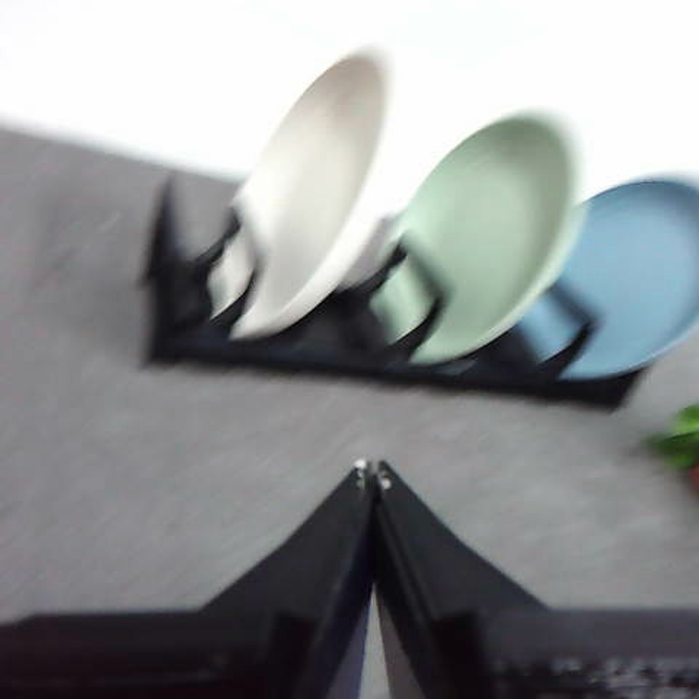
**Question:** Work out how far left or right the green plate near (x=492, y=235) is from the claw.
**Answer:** 9.4 cm to the right

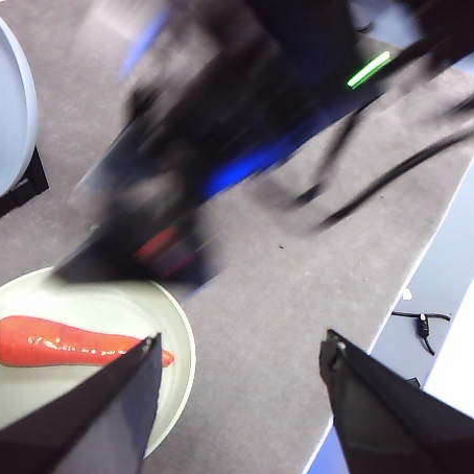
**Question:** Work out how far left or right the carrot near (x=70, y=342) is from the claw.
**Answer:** 14.4 cm to the left

